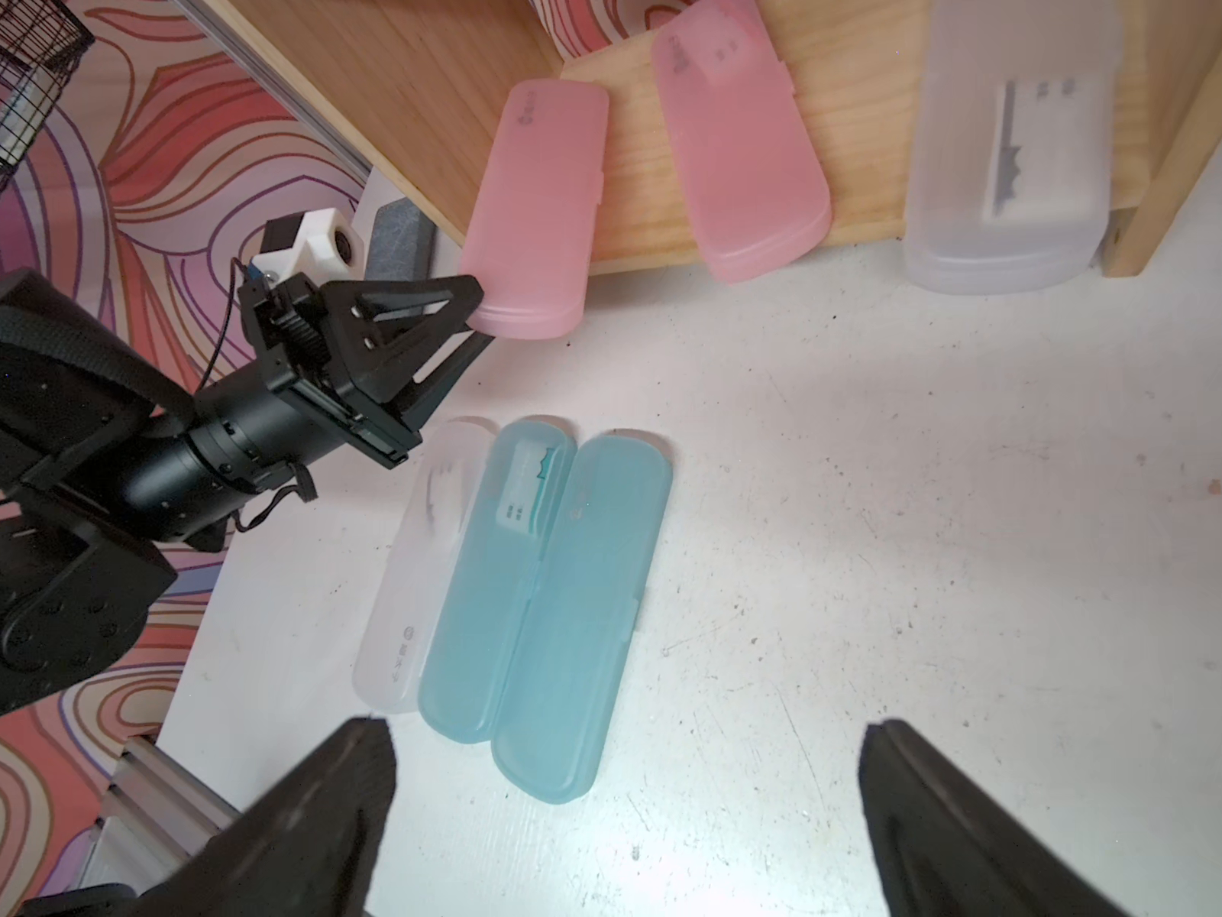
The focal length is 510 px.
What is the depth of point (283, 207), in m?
0.66
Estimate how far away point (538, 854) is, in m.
0.32
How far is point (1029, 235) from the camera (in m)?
0.22
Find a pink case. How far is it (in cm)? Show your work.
Pixel: (529, 240)
Opposite edges: (477, 200), (595, 218)
Span in pixels = √((595 − 477)² + (218 − 200)²) = 119 px
True span ≈ 7.8 cm
Distance = focal length × true span ÷ span in pixels = 510 × 7.8 ÷ 119 = 33.4 cm
